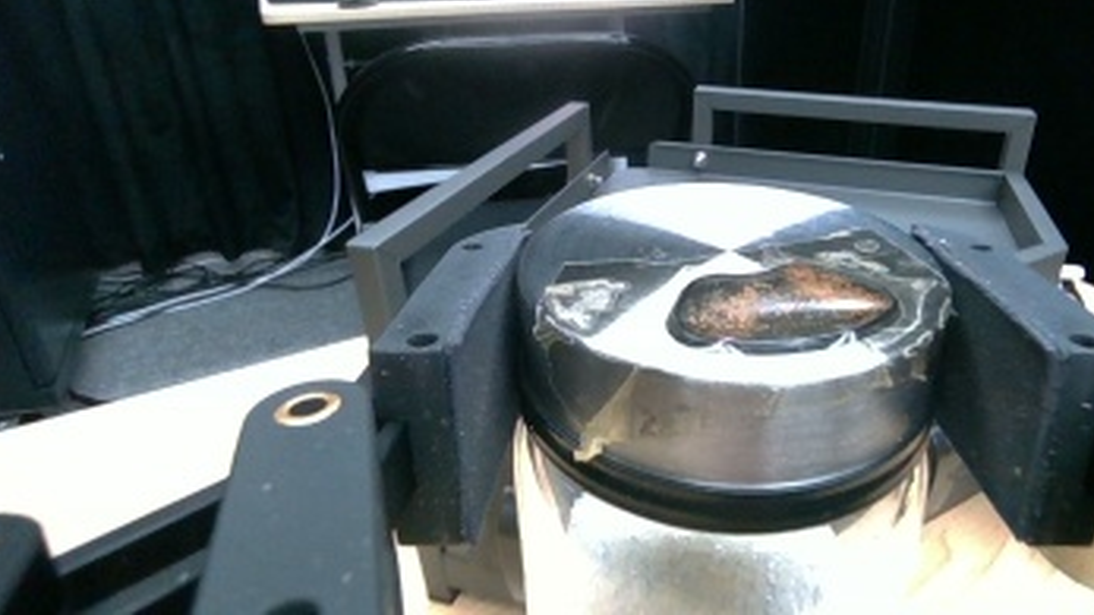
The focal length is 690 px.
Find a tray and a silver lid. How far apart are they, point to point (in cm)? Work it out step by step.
Tray: pixel (881, 181), depth ≈ 39.5 cm
Silver lid: pixel (736, 310), depth ≈ 8.4 cm
Offset in the image plane ≈ 13.2 cm
Depth offset = 39.5 − 8.4 = 31.1 cm
Distance = √(offset in the image plane² + depth offset²) = √(13.2² + 31.1²) = 33.8 cm
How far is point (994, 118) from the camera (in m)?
0.41
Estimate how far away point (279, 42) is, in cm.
188.3
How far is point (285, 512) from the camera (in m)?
0.06
